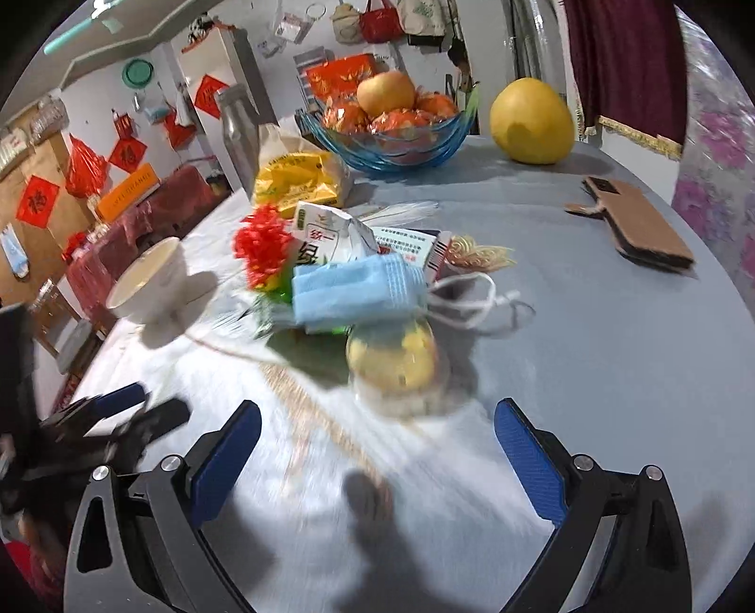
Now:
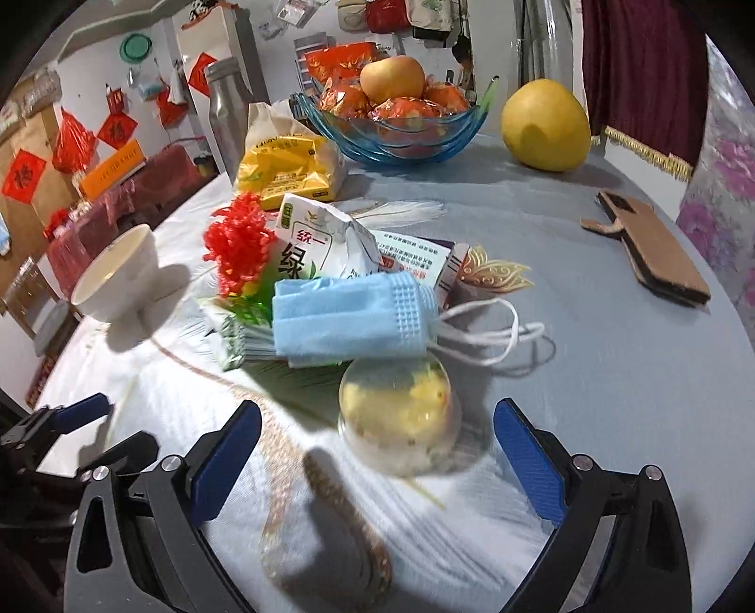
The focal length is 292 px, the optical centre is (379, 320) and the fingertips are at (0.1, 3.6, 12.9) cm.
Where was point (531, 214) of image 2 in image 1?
[519, 205]
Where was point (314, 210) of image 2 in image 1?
[323, 213]
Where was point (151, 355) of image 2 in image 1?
[186, 347]
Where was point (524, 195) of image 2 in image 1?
[513, 188]
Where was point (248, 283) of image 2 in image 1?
[272, 276]
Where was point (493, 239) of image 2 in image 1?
[482, 229]
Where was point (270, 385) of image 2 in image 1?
[292, 357]
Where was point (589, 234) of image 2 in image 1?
[573, 216]
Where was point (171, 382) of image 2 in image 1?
[205, 366]
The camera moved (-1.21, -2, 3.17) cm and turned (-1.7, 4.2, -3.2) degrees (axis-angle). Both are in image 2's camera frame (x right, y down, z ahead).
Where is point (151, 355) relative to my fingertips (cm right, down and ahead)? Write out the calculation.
Match in image 1: (186, 347)
Lens distortion: too large to triangulate
Estimated depth ≈ 17.9 cm
Right of the camera ≈ -18.2 cm
Down from the camera ≈ 2.8 cm
From the fingertips = (right, down, depth) − fingertips = (-18.2, 2.8, 17.9) − (0.1, 3.6, 12.9) = (-18.3, -0.8, 5.0) cm
Between the fingers? no
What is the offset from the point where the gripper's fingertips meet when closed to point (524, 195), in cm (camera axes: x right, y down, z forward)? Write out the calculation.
Match in image 1: (513, 188)
Lens distortion: large, but it mostly cancels out here
Corrected for the turn = (513, 188) rotated by (1.7, -4.2, 3.2) degrees = (497, 189)
Disparity in x = 497 − 524 = -27 px
Pixels from centre = 497 − 379 = 118 px
Depth = (focal length × move right − pixels from centre × move ahead) ÷ disparity = (292 × (-1.21) − 118 × 3.17) ÷ (-27) = (-353.32 − 374.06) ÷ (-27) = -727.38 ÷ (-27) = 26.9 cm
Right of the camera ≈ 15.8 cm
Down from the camera ≈ -13.7 cm
From the fingertips = (right, down, depth) − fingertips = (15.8, -13.7, 26.9) − (0.1, 3.6, 12.9) = (15.7, -17.3, 14.0) cm
Between the fingers? no
